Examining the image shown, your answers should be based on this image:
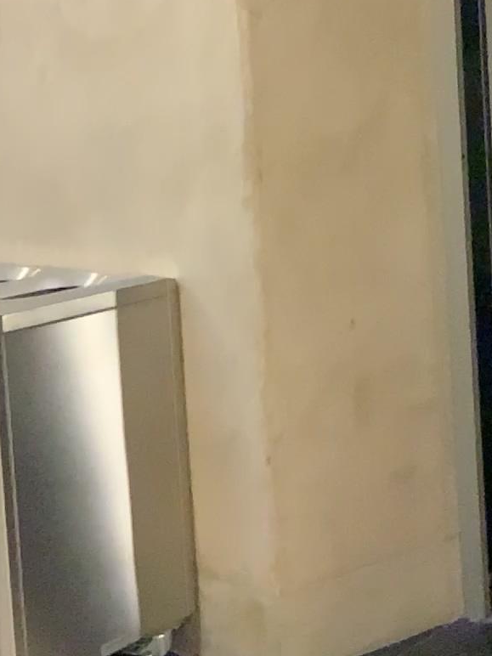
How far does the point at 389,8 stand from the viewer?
135 inches

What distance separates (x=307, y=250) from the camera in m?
3.38

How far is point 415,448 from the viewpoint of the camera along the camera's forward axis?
3.68 m

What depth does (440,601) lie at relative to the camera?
3766 mm

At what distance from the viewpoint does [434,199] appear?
3.60m

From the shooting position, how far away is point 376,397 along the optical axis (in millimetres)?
3583

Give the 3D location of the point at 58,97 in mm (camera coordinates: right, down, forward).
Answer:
(-514, -630, 3731)

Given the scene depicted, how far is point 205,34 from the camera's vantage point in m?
3.27

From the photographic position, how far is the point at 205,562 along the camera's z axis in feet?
12.0

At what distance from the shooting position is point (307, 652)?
3.57m

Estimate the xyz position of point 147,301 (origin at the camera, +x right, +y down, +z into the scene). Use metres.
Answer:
(-0.24, -0.07, 3.38)

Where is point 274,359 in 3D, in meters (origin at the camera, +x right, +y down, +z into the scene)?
(0.07, 0.08, 3.39)
